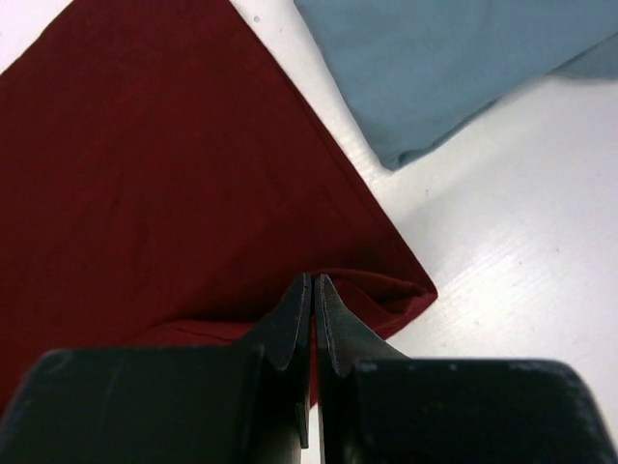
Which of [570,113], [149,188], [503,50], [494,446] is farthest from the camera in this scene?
[149,188]

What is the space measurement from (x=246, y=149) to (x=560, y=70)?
21.2cm

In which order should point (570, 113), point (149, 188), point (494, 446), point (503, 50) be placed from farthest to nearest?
point (149, 188)
point (570, 113)
point (503, 50)
point (494, 446)

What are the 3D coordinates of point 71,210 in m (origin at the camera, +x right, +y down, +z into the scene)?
(-0.194, -0.022, 0.298)

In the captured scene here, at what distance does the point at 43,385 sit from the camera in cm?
3.2

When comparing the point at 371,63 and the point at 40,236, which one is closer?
the point at 371,63

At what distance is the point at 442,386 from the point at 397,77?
0.228 m

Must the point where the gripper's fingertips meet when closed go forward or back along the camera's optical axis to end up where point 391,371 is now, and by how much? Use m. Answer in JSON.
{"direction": "back", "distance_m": 0.117}

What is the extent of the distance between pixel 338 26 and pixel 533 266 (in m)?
0.206

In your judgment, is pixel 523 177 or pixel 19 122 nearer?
pixel 523 177

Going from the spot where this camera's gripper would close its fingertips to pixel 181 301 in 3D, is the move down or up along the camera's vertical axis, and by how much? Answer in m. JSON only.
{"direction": "down", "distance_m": 0.031}

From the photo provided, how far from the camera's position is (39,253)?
30.5cm

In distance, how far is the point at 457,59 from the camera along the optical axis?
0.713ft

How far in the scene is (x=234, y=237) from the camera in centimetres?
28.5

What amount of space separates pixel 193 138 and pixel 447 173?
0.186 metres

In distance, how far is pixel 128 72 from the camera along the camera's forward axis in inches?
11.15

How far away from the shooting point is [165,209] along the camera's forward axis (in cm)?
28.9

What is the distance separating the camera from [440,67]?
22.0 centimetres

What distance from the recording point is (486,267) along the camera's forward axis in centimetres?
26.7

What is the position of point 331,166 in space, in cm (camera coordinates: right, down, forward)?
(1.1, -5.1, 27.2)

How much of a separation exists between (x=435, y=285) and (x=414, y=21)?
0.561ft

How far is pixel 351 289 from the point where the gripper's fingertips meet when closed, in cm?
12.5

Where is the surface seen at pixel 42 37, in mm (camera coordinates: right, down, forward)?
(-211, -155, 290)

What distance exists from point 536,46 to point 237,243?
0.743ft

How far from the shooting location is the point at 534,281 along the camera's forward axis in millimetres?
264

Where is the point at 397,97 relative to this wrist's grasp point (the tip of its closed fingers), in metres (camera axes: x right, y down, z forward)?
(0.050, -0.103, 0.080)

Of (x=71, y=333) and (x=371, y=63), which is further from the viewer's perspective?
(x=71, y=333)
